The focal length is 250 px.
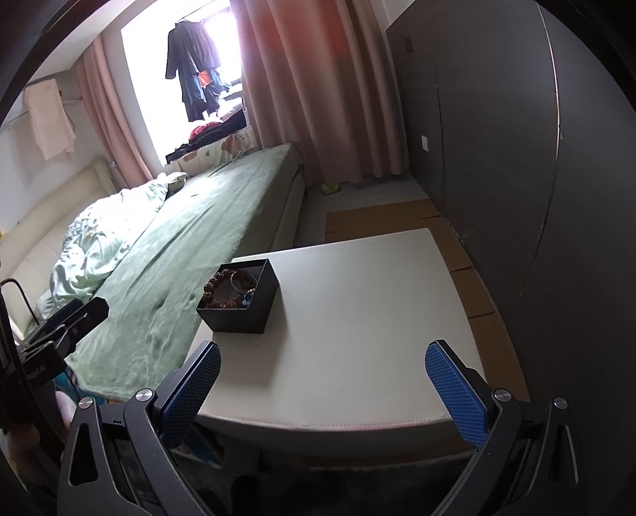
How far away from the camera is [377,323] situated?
1.063ft

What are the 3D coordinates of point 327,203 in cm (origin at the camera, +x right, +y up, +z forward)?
(4.1, 47.4, 161.7)

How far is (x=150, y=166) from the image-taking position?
164.4 centimetres

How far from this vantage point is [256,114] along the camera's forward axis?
1.390m

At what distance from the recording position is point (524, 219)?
48.6cm

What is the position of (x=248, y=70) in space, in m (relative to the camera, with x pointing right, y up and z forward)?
(-0.486, 1.357, 1.153)

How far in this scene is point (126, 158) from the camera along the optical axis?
147.0 centimetres

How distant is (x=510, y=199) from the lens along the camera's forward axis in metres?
0.533

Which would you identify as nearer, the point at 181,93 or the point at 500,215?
the point at 500,215

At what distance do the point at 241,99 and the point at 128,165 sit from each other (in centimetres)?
117.6

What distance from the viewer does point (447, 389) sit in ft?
0.266

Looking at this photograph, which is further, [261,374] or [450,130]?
[450,130]

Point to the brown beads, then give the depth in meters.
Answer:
(215,283), 0.380 meters

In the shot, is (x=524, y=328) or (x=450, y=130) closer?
(x=524, y=328)

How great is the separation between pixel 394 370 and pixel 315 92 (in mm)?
1624

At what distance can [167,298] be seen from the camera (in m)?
0.491

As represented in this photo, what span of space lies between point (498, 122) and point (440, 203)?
0.734m

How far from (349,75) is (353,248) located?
1407 millimetres
